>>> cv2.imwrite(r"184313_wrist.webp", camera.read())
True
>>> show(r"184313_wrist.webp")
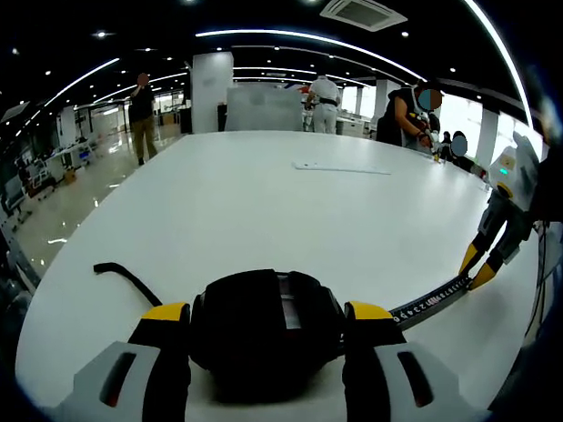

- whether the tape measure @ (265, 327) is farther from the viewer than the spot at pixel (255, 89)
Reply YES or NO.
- NO
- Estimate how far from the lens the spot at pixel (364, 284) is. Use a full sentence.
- From the look of it, the spot at pixel (364, 284) is 18.7 centimeters from the camera.
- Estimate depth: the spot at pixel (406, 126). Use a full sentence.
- The spot at pixel (406, 126) is at a depth of 113.3 centimeters.
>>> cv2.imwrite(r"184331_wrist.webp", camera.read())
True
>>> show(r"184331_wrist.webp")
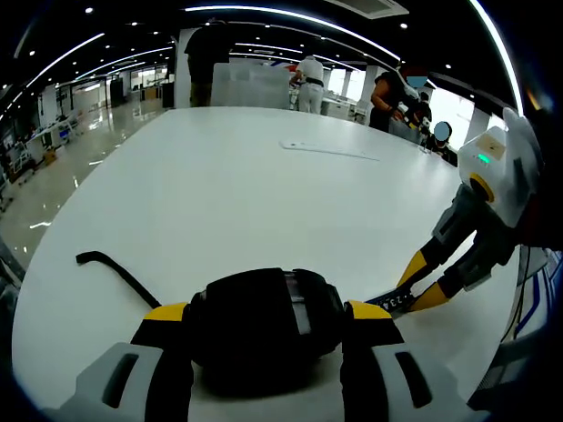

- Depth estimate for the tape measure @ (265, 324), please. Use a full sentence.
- The tape measure @ (265, 324) has a depth from the camera of 6.4 centimeters.
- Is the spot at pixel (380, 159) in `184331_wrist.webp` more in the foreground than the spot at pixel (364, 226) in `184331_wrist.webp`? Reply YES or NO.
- NO
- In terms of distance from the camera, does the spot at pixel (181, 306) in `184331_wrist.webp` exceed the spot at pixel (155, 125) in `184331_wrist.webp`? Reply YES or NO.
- NO
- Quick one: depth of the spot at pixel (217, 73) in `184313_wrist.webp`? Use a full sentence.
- From the lens, the spot at pixel (217, 73) in `184313_wrist.webp` is about 360.5 centimeters away.
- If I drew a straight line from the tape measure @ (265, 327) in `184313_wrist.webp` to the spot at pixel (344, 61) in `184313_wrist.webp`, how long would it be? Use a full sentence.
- distance from the tape measure @ (265, 327) in `184313_wrist.webp` to the spot at pixel (344, 61) in `184313_wrist.webp` is roughly 624.4 centimeters
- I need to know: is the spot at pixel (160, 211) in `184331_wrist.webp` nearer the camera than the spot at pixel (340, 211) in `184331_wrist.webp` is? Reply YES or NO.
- YES
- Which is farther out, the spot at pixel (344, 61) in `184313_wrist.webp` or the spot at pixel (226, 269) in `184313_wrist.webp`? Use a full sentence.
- Looking at the spot at pixel (344, 61) in `184313_wrist.webp` and the spot at pixel (226, 269) in `184313_wrist.webp`, the one further back is the spot at pixel (344, 61) in `184313_wrist.webp`.
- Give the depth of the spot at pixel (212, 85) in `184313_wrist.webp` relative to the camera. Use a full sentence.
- The distance from the camera to the spot at pixel (212, 85) in `184313_wrist.webp` comes out to 372.4 centimeters.
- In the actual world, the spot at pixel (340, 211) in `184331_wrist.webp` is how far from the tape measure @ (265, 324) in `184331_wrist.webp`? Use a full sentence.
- The distance from the spot at pixel (340, 211) in `184331_wrist.webp` to the tape measure @ (265, 324) in `184331_wrist.webp` is 24.2 centimeters.
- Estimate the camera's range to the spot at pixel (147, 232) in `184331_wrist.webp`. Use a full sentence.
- The scene depth at the spot at pixel (147, 232) in `184331_wrist.webp` is 18.6 centimeters.
